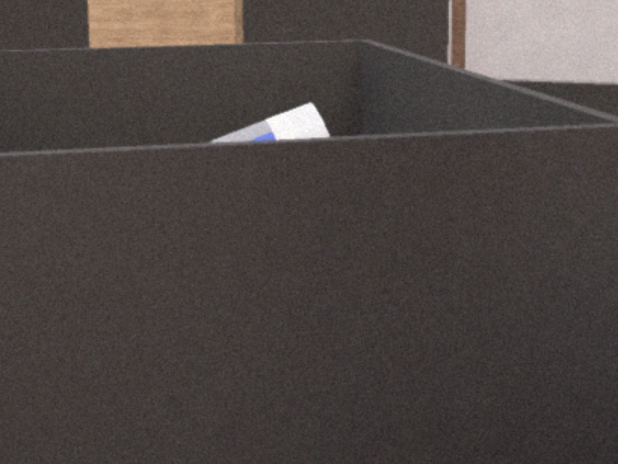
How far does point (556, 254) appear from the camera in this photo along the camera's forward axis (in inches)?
22.80

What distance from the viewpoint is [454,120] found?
0.776m

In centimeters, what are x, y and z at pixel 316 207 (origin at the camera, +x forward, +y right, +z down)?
(54.7, 0.3, -1.0)

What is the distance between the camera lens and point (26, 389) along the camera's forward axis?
534 mm

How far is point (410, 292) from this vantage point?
566 millimetres

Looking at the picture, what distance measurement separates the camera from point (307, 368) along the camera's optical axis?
0.562 metres

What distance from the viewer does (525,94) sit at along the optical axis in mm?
676

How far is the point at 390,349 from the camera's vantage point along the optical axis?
569 mm

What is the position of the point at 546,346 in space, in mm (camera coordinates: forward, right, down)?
(588, 103, 50)

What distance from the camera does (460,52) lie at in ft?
8.622

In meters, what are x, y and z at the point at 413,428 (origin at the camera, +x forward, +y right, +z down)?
(0.580, 0.044, 0.084)

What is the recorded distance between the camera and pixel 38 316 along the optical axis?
0.528m
